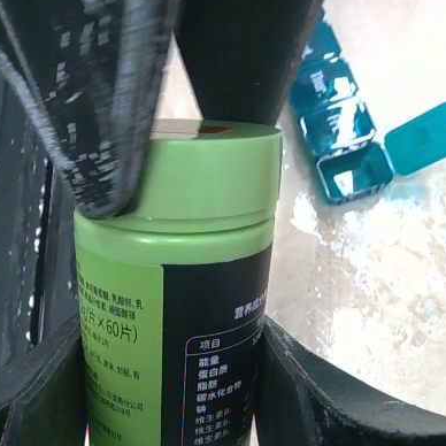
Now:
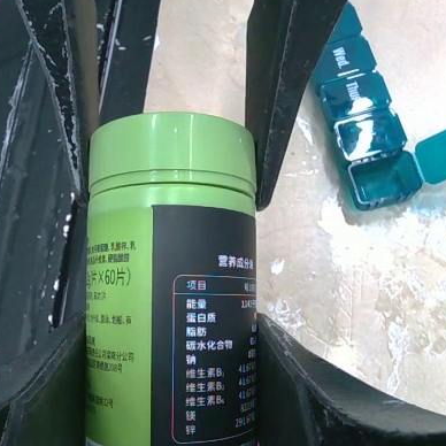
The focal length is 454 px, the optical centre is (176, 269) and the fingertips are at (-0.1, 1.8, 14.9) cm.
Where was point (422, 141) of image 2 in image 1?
[391, 132]
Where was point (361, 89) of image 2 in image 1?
[326, 78]
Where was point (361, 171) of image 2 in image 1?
[331, 165]
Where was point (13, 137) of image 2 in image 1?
out of view
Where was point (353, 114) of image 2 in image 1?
[319, 106]
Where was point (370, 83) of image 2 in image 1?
[335, 71]
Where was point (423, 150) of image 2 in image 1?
[393, 140]
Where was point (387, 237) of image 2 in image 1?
[361, 231]
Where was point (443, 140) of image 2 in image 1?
[412, 130]
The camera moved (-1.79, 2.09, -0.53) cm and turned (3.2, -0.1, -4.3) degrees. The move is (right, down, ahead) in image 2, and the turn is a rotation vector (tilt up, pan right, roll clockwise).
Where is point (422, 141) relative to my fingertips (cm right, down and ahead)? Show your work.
Match in image 1: (391, 132)
Lens distortion: small
Corrected for the turn = (391, 132) rotated by (-3.2, 0.1, 4.3) degrees = (398, 175)
Shift in y = 175 - 141 = 34 px
Pixels from centre = 175 - 269 = -94 px
Depth = (focal length · move down - pixels from centre · move ahead) / shift = (454 · 2.09 - (-94) · (-0.53)) / 34 = (948.86 - 49.82) / 34 = 899.04 / 34 = 26.4 cm
Right of the camera ≈ 14.5 cm
Down from the camera ≈ -7.5 cm
Offset = (right, down, depth) - fingertips = (14.5, -7.5, 26.4) - (-0.1, 1.8, 14.9) = (14.6, -9.3, 11.5) cm
Would closing now pinch that exact spot? no
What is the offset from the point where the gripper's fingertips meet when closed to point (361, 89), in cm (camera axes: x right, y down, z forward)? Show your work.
Match in image 1: (326, 78)
Lens distortion: small
Corrected for the turn = (326, 78) rotated by (-3.2, 0.1, 4.3) degrees = (336, 119)
Shift in y = 119 - 89 = 30 px
Pixels from centre = 119 - 269 = -150 px
Depth = (focal length · move down - pixels from centre · move ahead) / shift = (454 · 2.09 - (-150) · (-0.53)) / 30 = (948.86 - 79.5) / 30 = 869.36 / 30 = 29.0 cm
Right of the camera = (x - centre x) · depth / focal length = (361 - 176) · 29.0 / 454 = 11.8 cm
Down from the camera = (y - centre y) · depth / focal length = (89 - 269) · 29.0 / 454 = -11.5 cm
Offset = (right, down, depth) - fingertips = (11.8, -11.5, 29.0) - (-0.1, 1.8, 14.9) = (11.9, -13.3, 14.1) cm
Would closing now pinch that exact spot? no
